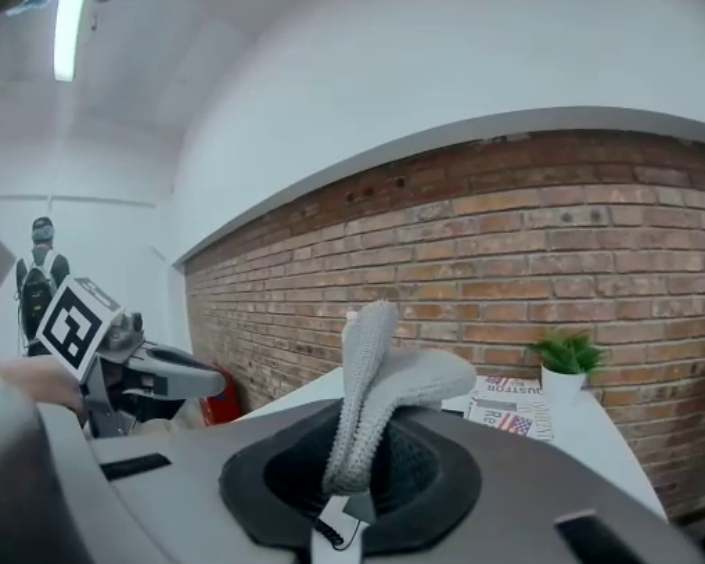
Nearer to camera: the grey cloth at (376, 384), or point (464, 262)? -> grey cloth at (376, 384)
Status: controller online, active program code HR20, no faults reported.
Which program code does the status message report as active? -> HR20
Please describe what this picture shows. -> A gripper holds a light grey knitted cloth in front of a white table with a potted green plant and printed papers, beside a brick wall, while a person wearing a backpack stands in the background on the left.
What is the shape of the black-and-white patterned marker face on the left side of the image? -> The marker face is square.
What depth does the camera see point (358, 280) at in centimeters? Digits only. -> 72.6
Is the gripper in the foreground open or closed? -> Closed on a cloth
